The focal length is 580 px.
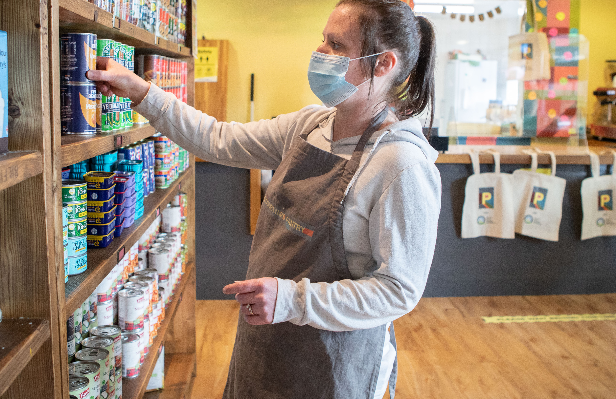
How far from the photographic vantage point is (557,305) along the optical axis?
4016 mm

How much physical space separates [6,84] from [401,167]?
0.79m

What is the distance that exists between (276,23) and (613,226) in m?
4.20

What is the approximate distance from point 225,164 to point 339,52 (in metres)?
0.57

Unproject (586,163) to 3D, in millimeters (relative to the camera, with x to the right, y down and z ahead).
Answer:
(1917, -255, 4018)

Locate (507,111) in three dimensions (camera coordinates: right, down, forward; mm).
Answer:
(2250, -1000, 6515)

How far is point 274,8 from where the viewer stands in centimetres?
660

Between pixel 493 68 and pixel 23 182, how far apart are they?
246 inches

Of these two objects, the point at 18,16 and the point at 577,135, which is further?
the point at 577,135

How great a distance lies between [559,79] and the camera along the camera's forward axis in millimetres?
6853

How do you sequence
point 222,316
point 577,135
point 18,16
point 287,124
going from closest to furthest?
point 18,16
point 287,124
point 222,316
point 577,135

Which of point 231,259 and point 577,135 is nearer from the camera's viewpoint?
point 231,259

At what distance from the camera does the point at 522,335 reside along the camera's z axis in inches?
138

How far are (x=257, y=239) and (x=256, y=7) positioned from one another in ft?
18.3

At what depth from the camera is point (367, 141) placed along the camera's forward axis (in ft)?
4.53

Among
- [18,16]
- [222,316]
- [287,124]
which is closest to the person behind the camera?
[18,16]

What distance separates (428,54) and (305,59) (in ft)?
17.7

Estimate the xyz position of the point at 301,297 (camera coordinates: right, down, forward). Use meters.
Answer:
(-0.01, 0.20, 1.20)

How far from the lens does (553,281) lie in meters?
4.19

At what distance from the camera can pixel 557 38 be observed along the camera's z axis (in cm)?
674

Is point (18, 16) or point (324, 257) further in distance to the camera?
point (324, 257)

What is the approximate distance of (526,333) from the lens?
11.6ft

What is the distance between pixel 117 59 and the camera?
152 cm
